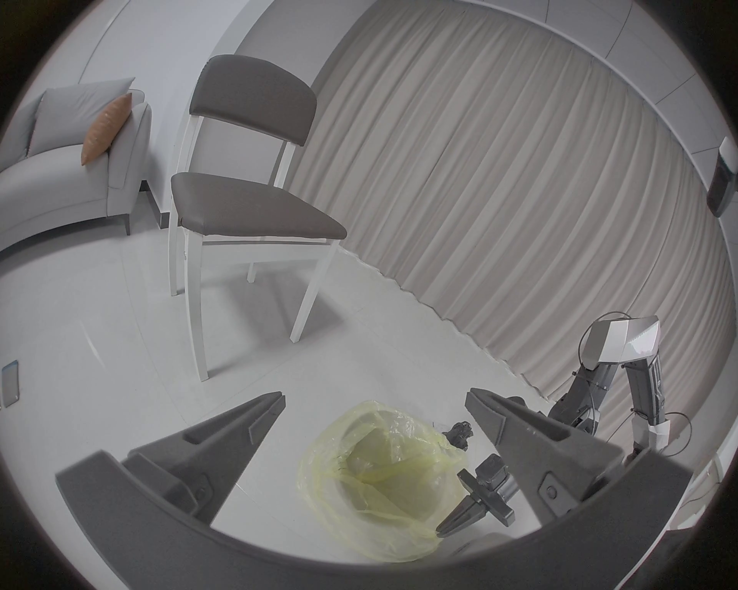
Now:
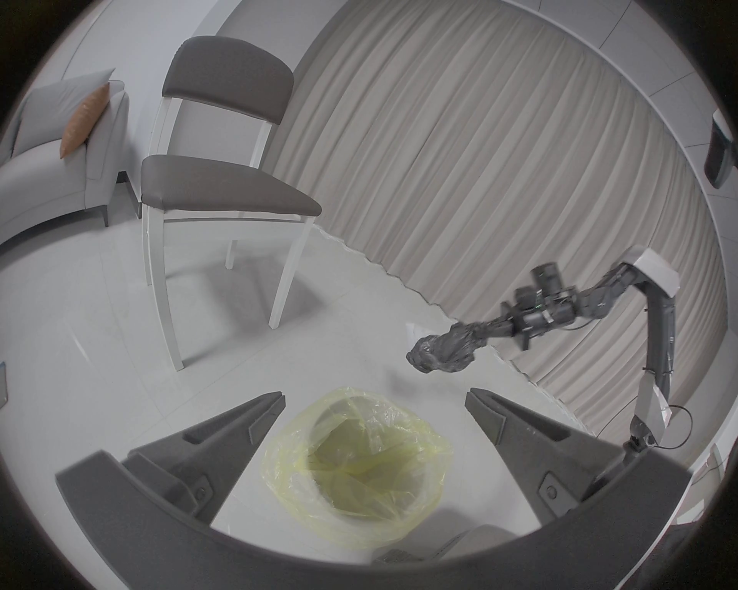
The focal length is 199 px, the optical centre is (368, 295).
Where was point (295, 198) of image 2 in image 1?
[323, 223]
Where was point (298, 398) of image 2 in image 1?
[317, 410]
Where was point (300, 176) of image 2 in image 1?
[317, 191]
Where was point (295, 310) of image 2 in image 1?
[313, 325]
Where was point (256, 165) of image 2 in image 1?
[280, 185]
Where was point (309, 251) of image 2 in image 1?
[326, 265]
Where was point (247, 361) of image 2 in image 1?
[270, 373]
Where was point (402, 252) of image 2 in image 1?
[416, 268]
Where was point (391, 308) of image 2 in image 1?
[405, 323]
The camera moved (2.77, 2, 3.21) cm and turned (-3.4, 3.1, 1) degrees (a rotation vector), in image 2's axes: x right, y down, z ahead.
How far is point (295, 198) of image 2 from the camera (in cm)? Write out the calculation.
Same point in image 1: (323, 223)
Lens distortion: too large to triangulate
Estimated depth: about 40.5 cm
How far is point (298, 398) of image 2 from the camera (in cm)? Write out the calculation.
Same point in image 1: (317, 410)
Lens distortion: too large to triangulate
Estimated depth: about 50.7 cm
